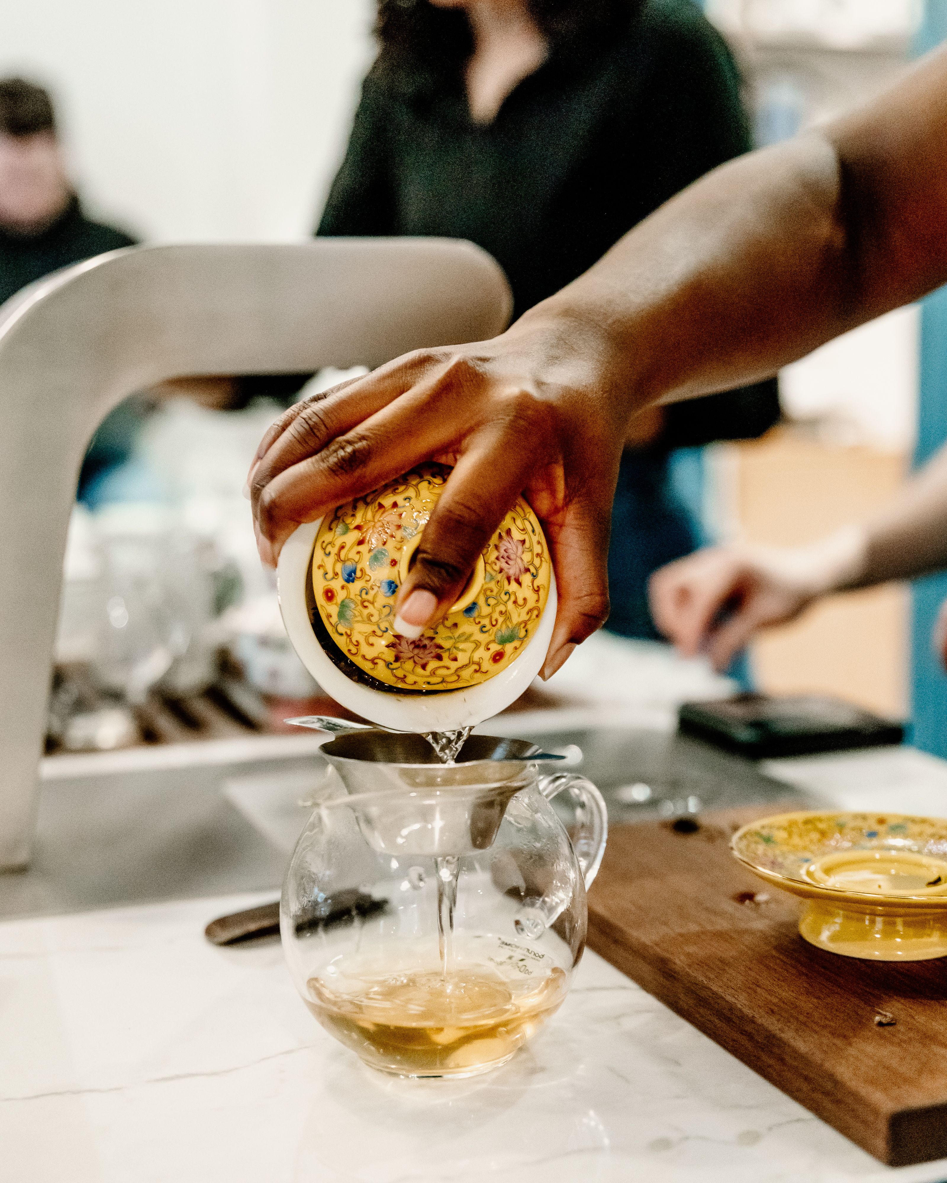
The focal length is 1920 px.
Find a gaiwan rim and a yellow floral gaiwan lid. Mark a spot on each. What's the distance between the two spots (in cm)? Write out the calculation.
Gaiwan rim: pixel (390, 703), depth ≈ 65.3 cm
Yellow floral gaiwan lid: pixel (380, 573), depth ≈ 63.0 cm
Difference across the image ≈ 4.4 cm
Depth difference = 65.3 − 63.0 = 2.3 cm
Total distance = √(difference across the image² + depth difference²) = √(4.4² + 2.3²) = 5.0 cm
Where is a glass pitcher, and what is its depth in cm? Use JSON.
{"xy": [439, 899], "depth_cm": 64.6}
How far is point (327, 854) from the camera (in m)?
0.66
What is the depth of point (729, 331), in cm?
80.3
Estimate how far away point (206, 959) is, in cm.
75.7
